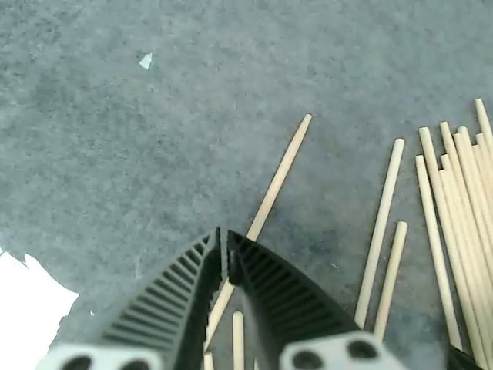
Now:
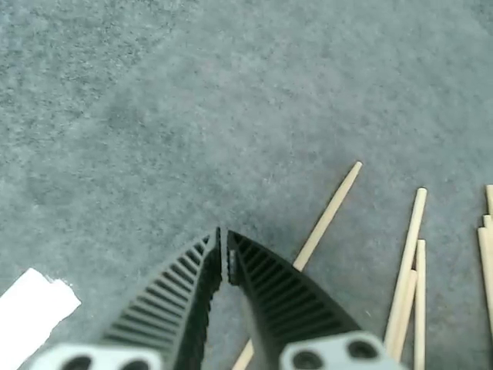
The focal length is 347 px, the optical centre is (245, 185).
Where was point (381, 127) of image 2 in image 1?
[329, 75]
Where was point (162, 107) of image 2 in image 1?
[92, 84]
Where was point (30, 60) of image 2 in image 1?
out of view
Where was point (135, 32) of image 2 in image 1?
[52, 7]
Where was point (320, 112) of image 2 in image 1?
[263, 68]
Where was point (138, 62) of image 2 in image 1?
[59, 39]
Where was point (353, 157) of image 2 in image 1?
[302, 110]
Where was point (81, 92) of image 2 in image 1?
[3, 79]
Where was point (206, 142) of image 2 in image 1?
[145, 114]
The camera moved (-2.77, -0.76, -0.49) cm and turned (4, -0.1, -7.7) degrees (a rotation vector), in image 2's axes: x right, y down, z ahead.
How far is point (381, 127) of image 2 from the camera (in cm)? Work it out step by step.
Match in image 1: (329, 75)
Lens distortion: small
Corrected for the turn = (329, 75) rotated by (-4, 0.1, 7.7) degrees = (340, 113)
Parallax in x = 340 − 381 = -41 px
Pixels from centre = 340 − 245 = 95 px
Depth = (focal length × move right − pixels from centre × move ahead) / parallax = (347 × (-2.77) − 95 × (-0.49)) / (-41) = (-961.19 − (-46.55)) / (-41) = -914.64 / (-41) = 22.3 cm
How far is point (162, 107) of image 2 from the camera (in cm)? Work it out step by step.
Match in image 1: (92, 84)
Lens distortion: small
Corrected for the turn = (92, 84) rotated by (-4, 0.1, 7.7) degrees = (109, 91)
Parallax in x = 109 − 162 = -53 px
Pixels from centre = 109 − 245 = -136 px
Depth = (focal length × move right − pixels from centre × move ahead) / parallax = (347 × (-2.77) − (-136) × (-0.49)) / (-53) = (-961.19 − 66.64) / (-53) = -1027.83 / (-53) = 19.4 cm
